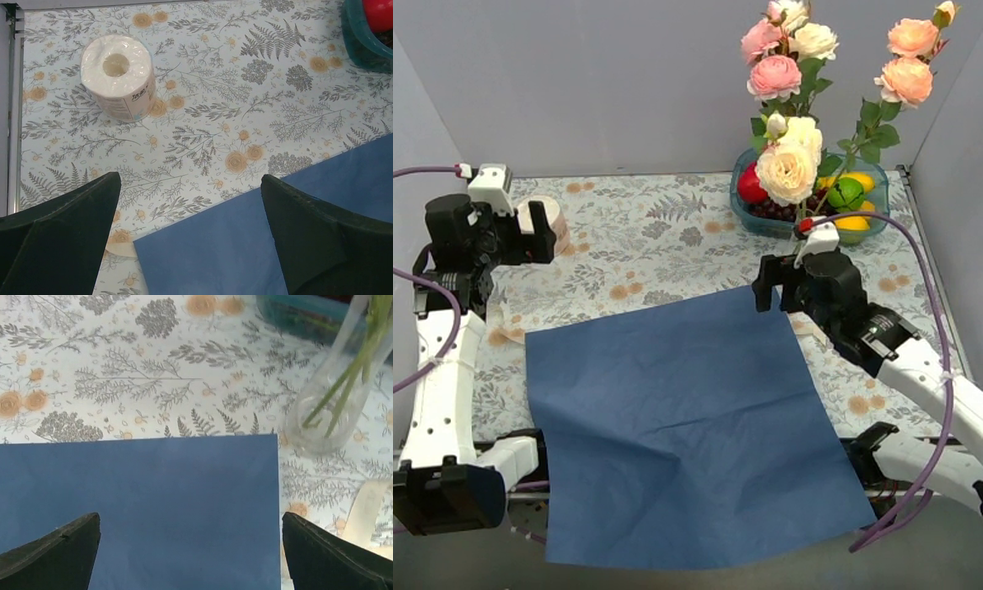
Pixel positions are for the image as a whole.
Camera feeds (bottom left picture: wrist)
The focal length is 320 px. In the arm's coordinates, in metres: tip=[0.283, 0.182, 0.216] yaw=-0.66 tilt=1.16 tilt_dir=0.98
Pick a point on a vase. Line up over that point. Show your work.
Vase: pixel (340, 386)
Spot straight below the gripper: (223, 549)
Gap right in the picture ≈ 0.106 m
Gap up in the picture ≈ 0.121 m
Picture right, in the arm's axes = (cos(yaw), sin(yaw)) = (cos(-0.66), sin(-0.66)) = (0.790, -0.613)
Picture up, in the arm's axes = (-sin(yaw), cos(yaw)) = (0.613, 0.790)
Move = gap right × picture right + gap up × picture up = 0.106 × (0.790, -0.613) + 0.121 × (0.613, 0.790) = (0.158, 0.031) m
Target = tip + move = (0.283, 0.182) + (0.158, 0.031) = (0.441, 0.213) m
Distance to move = √(0.158² + 0.031²) = 0.161 m
Lined up already (within 0.02 m)? 0.161 ≥ 0.02, so no
